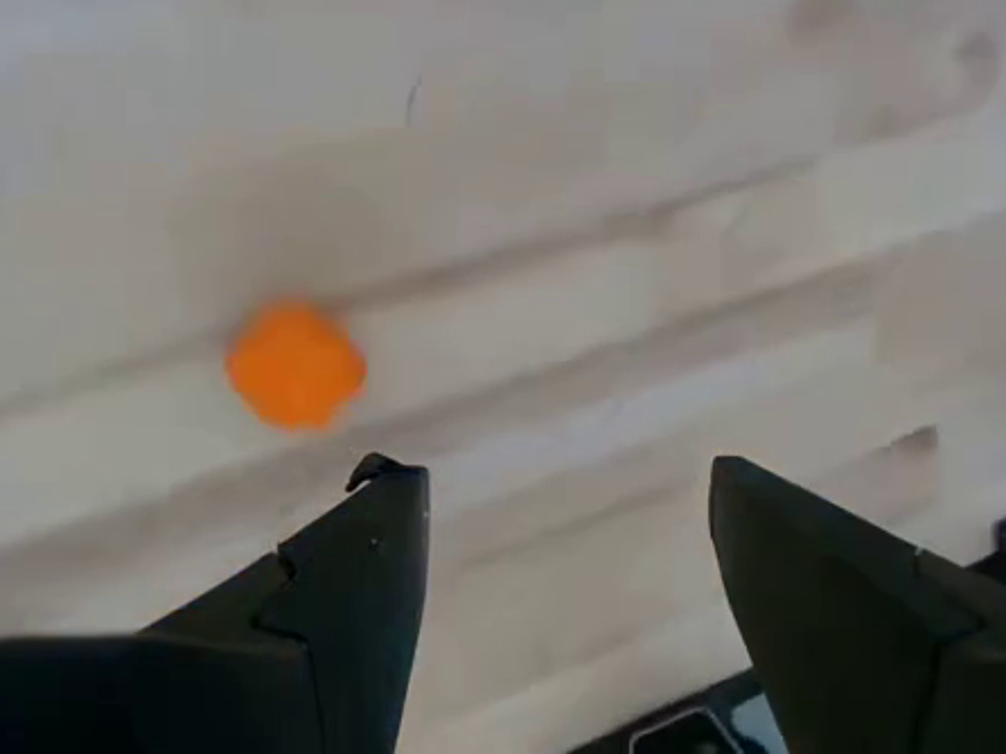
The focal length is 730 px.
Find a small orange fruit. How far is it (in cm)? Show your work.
Position in the image: (296, 362)
Opposite edges: (248, 326), (338, 405)
Apparent span = √((338 - 248)² + (405 - 326)²) = 120 px
Actual span ≈ 3.9 cm
Distance from the camera = focal length × actual span / apparent span = 730 × 3.9 / 120 = 23.7 cm
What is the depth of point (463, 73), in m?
0.24
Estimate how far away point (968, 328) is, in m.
0.34
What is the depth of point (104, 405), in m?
0.24
